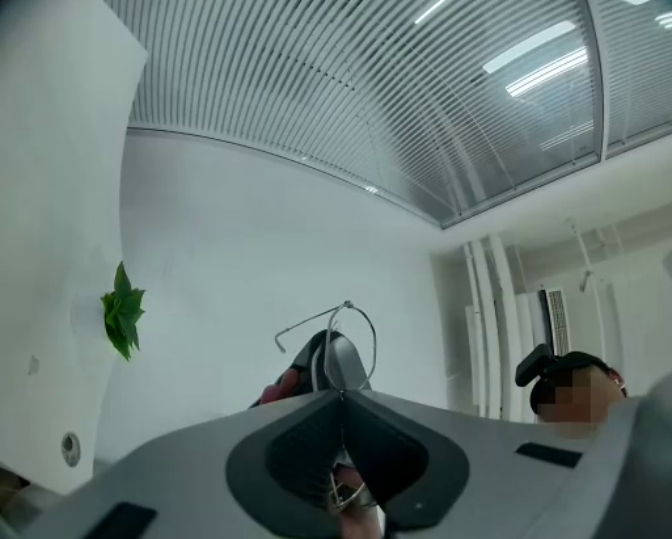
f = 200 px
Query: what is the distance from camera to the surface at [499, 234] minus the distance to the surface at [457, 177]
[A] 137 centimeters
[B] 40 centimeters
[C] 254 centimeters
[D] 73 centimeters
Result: B
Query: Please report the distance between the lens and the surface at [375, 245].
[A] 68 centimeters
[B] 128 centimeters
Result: B
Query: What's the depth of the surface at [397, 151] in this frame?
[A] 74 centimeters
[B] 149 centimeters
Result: A
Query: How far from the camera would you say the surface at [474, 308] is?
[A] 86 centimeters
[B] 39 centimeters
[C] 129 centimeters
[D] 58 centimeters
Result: C
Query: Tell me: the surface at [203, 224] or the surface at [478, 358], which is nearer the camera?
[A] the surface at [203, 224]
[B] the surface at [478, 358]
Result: A
